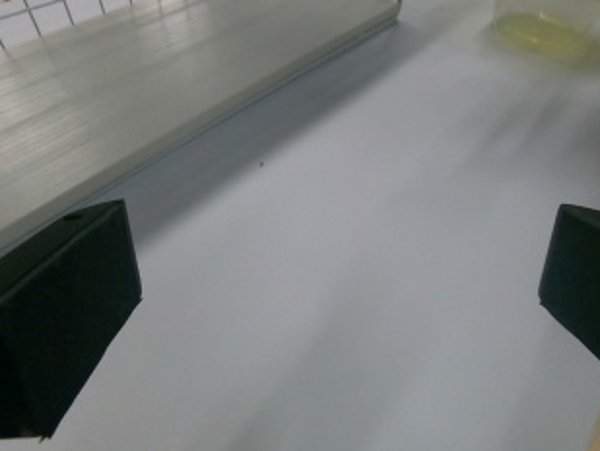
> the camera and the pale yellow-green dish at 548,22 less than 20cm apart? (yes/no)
no
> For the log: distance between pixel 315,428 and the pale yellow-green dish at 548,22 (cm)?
35.8cm
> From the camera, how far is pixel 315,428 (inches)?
6.1in
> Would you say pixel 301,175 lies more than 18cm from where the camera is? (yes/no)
yes
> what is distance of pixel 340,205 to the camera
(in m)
0.227m
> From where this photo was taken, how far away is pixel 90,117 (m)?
0.243m
